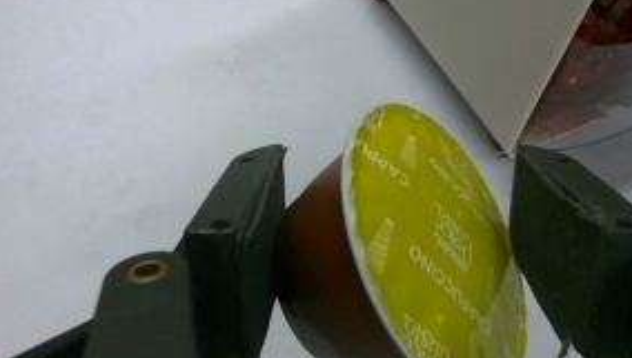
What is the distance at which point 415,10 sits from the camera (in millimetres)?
221

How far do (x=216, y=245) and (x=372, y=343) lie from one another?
2.8cm

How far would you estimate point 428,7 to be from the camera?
0.208 m

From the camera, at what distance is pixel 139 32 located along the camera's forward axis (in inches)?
10.26

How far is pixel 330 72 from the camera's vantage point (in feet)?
0.793

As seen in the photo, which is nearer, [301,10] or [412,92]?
[412,92]

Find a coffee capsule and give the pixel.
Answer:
[406, 259]

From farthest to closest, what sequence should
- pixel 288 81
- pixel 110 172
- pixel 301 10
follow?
pixel 301 10, pixel 288 81, pixel 110 172

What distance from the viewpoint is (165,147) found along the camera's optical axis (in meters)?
0.220

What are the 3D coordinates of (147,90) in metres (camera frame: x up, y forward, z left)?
(0.043, 0.238, 0.080)

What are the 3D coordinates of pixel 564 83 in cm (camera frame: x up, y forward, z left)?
(3.2, 15.5, -8.4)

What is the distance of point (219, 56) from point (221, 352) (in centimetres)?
19.6

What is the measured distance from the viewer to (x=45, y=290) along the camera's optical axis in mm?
187

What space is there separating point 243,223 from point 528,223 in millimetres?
54

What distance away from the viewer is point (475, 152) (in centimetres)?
21.3

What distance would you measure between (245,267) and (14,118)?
8.02 inches

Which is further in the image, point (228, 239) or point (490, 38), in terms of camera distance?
point (490, 38)

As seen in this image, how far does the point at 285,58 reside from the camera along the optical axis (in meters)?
0.248
